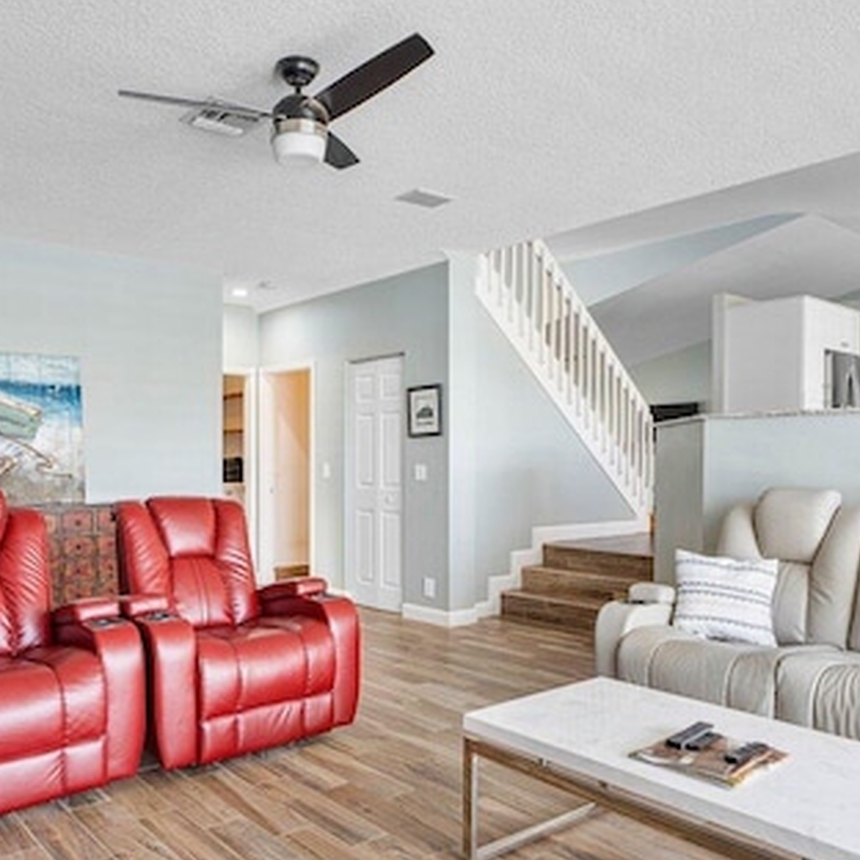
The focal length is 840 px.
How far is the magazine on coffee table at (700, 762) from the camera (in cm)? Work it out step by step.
Opposite edges: (629, 755), (787, 756)
Physical size: about 38.6 cm
Size in the image = sqrt((787 - 629)^2 + (756 - 755)^2) = 158 px
Distance from the camera = focal length * physical size / size in the image = 840 * 38.6 / 158 = 205.2 cm
